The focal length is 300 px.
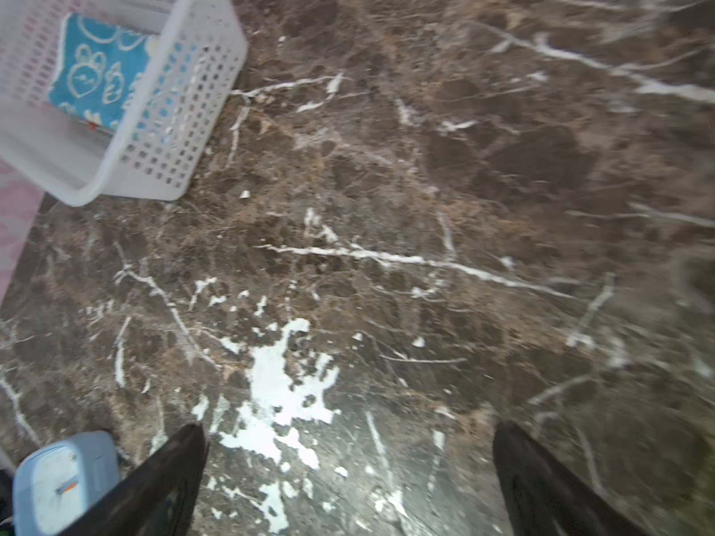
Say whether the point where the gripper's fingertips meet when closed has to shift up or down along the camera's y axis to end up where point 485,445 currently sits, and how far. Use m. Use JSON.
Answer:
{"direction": "down", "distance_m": 0.070}

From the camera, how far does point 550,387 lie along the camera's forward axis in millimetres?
216

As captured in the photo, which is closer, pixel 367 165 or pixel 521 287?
pixel 521 287

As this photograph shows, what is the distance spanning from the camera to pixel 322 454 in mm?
257

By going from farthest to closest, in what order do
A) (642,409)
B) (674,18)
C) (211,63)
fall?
(211,63), (674,18), (642,409)

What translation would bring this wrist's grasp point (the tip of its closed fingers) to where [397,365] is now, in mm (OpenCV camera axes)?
(37, 25, 156)

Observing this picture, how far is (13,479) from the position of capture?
0.377m

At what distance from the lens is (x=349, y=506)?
0.245m

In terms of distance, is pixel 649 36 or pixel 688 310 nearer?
pixel 688 310

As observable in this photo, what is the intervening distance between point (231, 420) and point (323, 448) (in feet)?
0.326

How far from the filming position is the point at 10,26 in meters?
0.369

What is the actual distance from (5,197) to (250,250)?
47.6cm

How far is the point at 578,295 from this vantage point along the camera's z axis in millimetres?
218

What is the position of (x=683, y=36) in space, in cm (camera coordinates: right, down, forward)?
(23.2, -15.5, 22.2)

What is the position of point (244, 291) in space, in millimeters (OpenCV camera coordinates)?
(-118, 22, 307)

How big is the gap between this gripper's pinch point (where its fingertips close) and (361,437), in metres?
0.176

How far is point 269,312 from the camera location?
0.294 metres

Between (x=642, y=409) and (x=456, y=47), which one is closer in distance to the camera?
(x=642, y=409)

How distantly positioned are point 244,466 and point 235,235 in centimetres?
21.3

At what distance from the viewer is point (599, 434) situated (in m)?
0.204

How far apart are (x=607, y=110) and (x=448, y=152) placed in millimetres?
113

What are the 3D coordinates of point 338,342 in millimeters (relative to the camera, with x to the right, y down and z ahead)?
(-18, 62, 268)

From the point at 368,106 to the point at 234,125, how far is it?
16.0 centimetres

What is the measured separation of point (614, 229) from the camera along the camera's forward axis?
0.714 feet

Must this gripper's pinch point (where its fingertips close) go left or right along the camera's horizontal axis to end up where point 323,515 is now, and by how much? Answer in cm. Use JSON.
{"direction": "left", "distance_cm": 2.5}

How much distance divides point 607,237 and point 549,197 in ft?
0.150

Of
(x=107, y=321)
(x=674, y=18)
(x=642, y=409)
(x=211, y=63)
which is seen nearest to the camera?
(x=642, y=409)
